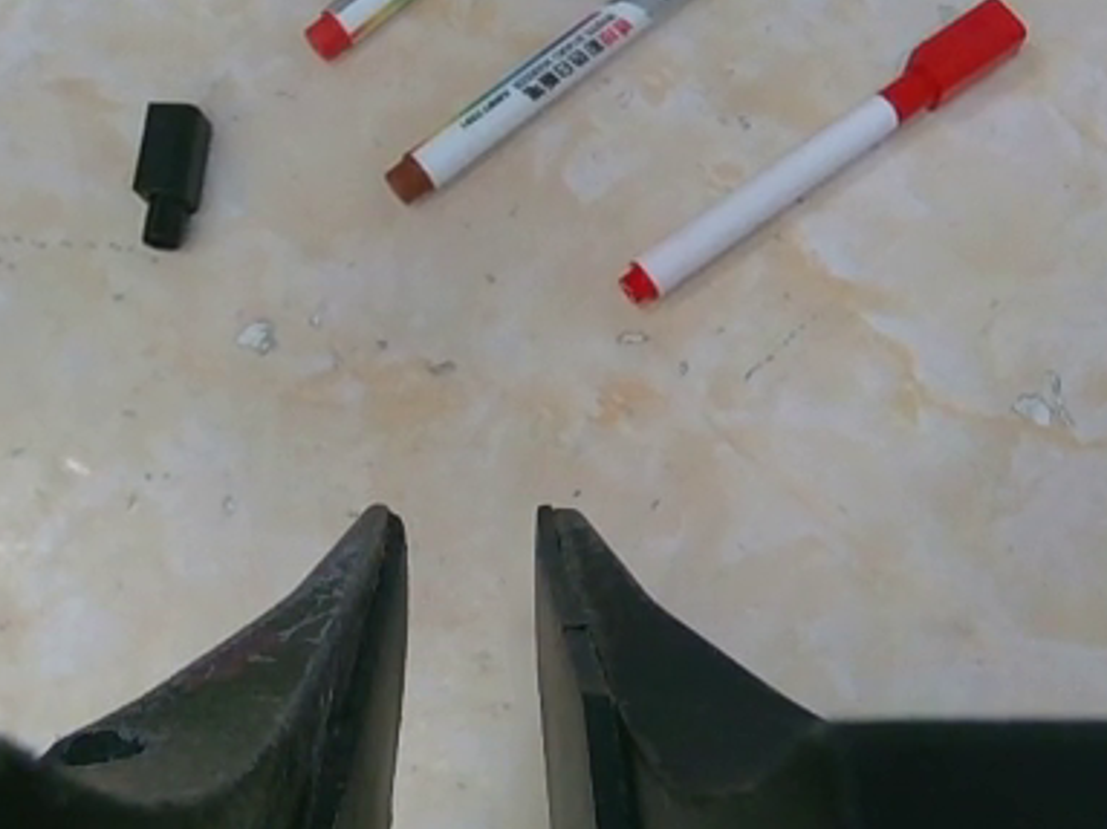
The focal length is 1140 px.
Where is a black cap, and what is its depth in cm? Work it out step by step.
Pixel: (169, 171)
Edges: (158, 246), (181, 104)
Size in the image = √((181 − 158)² + (246 − 104)²) = 144 px
Real size ≈ 3.4 cm
Distance from the camera = focal length × real size ÷ size in the image = 1140 × 3.4 ÷ 144 = 26.9 cm
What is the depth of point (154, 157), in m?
0.26
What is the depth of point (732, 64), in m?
0.27
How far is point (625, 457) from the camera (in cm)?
24.3
